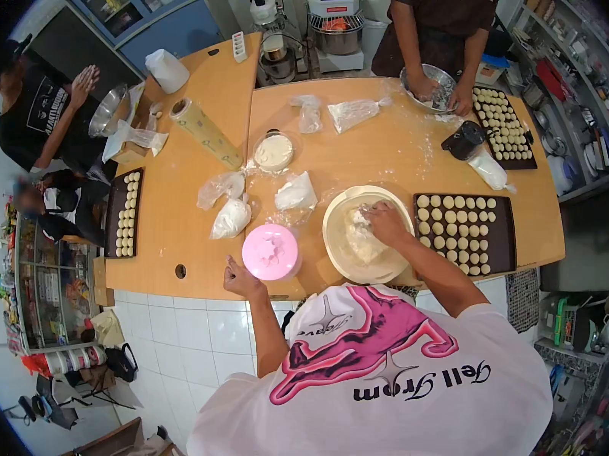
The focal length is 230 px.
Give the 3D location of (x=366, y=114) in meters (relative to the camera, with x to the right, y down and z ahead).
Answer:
(0.186, -0.350, 0.637)

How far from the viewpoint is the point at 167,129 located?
2.621 feet

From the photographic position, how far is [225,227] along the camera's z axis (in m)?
0.615

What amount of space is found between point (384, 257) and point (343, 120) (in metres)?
0.425

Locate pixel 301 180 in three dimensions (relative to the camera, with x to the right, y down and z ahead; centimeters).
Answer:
(-0.8, -12.3, 59.6)

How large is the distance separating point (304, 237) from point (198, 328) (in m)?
1.211

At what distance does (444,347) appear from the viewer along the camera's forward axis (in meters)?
0.202

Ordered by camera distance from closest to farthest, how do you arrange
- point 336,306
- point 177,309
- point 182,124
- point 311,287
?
1. point 336,306
2. point 182,124
3. point 311,287
4. point 177,309

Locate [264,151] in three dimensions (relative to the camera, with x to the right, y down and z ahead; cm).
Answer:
(-11.8, -22.5, 65.8)

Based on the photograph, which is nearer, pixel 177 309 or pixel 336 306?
pixel 336 306

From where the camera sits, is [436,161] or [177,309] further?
[177,309]

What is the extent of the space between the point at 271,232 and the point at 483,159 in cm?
67.3

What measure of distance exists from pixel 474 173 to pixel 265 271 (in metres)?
0.678

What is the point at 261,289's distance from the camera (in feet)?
1.586

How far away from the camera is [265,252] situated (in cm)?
46.6

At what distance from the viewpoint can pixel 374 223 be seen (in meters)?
0.530

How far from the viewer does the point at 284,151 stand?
0.651m

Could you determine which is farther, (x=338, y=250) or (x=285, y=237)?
(x=338, y=250)

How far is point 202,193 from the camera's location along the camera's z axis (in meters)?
0.664

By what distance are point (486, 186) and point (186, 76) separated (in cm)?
126.0

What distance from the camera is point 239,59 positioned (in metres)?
0.784

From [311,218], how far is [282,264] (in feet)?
0.674

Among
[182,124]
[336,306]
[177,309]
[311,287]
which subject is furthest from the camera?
[177,309]
